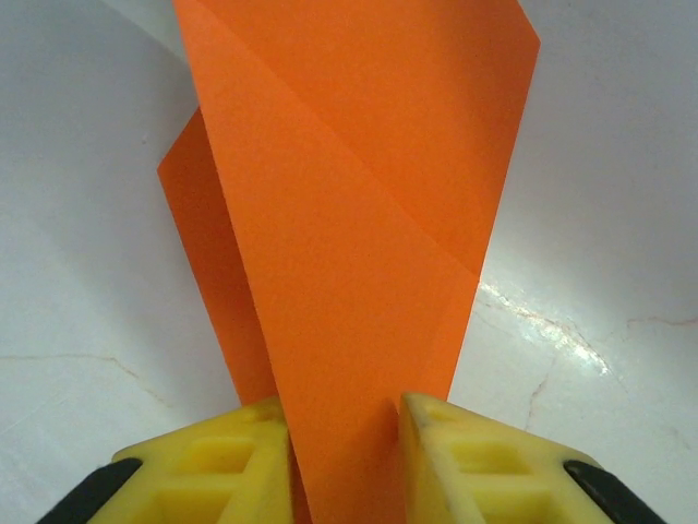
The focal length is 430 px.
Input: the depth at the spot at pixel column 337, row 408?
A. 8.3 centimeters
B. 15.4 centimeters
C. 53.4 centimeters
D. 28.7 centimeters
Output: A
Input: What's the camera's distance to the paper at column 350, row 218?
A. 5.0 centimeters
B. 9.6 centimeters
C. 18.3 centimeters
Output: B
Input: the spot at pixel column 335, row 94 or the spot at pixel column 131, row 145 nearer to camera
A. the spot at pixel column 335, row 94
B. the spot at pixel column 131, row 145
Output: A
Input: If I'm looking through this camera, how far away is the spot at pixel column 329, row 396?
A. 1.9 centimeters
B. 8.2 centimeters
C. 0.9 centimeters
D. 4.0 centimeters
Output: B
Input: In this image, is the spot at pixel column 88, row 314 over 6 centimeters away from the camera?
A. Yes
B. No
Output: A
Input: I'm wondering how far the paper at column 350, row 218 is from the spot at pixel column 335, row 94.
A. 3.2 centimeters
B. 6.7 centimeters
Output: A
